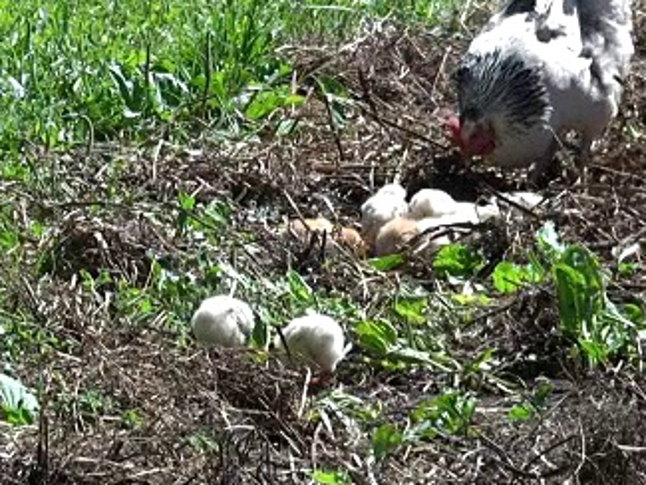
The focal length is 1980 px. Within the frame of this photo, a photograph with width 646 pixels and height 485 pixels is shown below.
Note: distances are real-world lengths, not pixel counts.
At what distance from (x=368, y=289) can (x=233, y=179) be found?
2.83ft

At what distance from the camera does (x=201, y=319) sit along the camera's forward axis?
4.54m

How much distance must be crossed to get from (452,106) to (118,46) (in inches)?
47.5

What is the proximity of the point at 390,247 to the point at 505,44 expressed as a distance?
1032mm

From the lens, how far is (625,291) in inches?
194

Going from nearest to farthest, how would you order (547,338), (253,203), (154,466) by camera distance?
(154,466), (547,338), (253,203)

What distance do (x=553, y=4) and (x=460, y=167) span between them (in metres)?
0.63

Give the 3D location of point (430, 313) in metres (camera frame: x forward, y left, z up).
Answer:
(4.95, -0.27, -0.18)

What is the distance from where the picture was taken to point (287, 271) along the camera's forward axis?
17.0ft

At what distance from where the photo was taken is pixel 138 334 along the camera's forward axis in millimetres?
4612

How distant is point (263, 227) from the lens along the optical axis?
5496 mm

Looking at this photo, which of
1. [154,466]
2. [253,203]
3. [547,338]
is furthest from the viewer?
[253,203]

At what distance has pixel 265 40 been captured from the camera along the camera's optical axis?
22.9 ft

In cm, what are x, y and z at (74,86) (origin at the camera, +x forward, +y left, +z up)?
(644, 81, 51)

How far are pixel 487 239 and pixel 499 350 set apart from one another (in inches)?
27.8

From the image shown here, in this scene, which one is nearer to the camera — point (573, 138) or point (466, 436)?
point (466, 436)

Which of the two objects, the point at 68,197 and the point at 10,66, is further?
the point at 10,66

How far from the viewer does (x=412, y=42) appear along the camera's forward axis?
7125 millimetres

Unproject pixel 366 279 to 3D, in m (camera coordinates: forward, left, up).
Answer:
(5.16, -0.11, -0.10)

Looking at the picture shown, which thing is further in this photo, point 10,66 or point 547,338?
point 10,66

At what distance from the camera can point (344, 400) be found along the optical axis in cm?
443

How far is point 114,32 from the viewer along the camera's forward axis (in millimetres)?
7200

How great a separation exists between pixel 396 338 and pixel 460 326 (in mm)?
217
